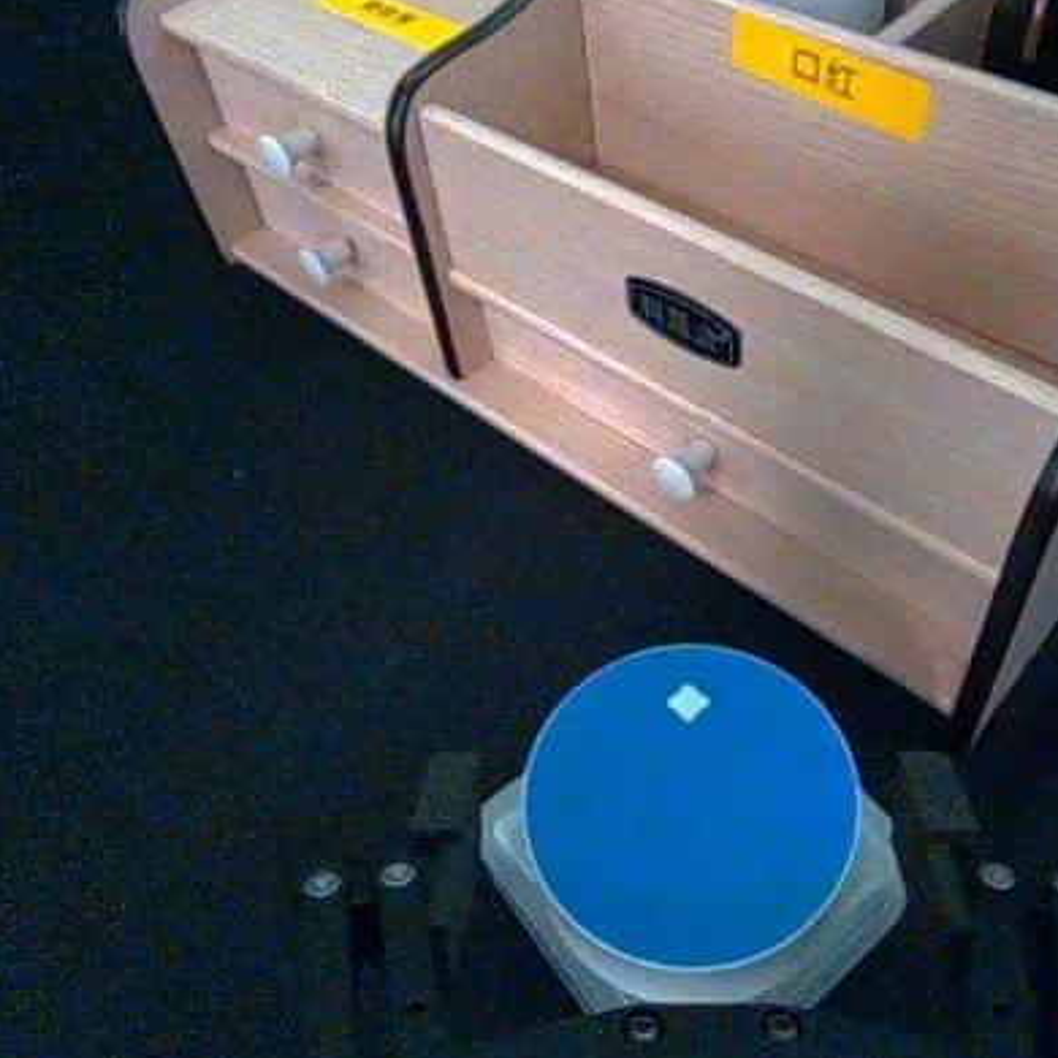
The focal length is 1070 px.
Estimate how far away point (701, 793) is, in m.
0.162
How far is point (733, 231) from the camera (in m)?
0.283
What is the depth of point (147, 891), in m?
0.219
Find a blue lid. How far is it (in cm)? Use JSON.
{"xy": [690, 779], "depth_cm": 16.4}
